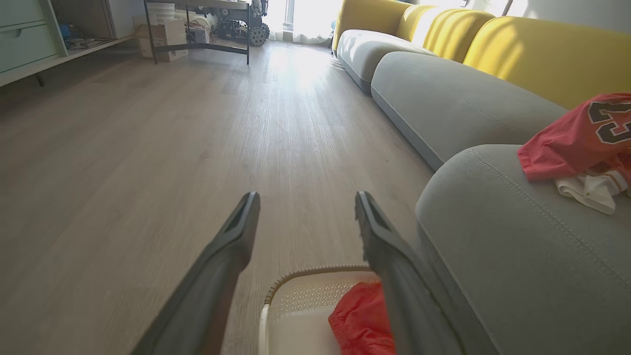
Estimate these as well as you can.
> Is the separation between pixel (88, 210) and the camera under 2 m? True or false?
True.
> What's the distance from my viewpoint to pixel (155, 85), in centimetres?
147 cm.
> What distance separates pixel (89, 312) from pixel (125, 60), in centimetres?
201 cm.
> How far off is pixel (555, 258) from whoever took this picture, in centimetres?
36 cm.
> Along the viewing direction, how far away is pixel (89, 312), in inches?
18 in.
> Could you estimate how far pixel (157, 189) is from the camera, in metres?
0.77 m.
